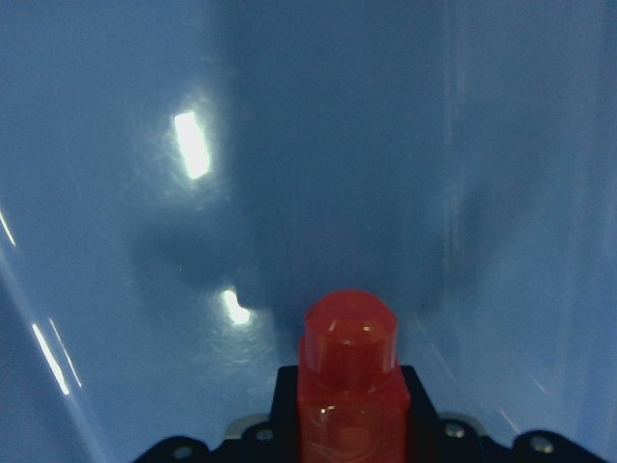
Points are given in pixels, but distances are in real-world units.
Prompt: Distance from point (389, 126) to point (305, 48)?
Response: They're about 3.8 centimeters apart.

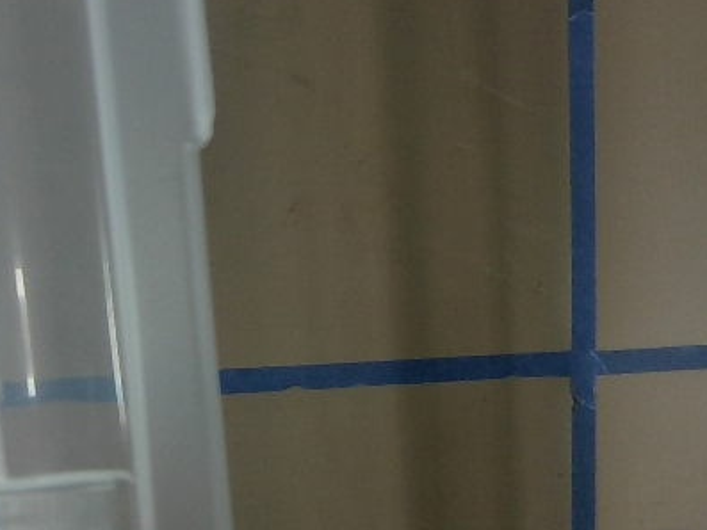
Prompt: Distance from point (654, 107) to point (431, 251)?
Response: They're about 10.2 centimeters apart.

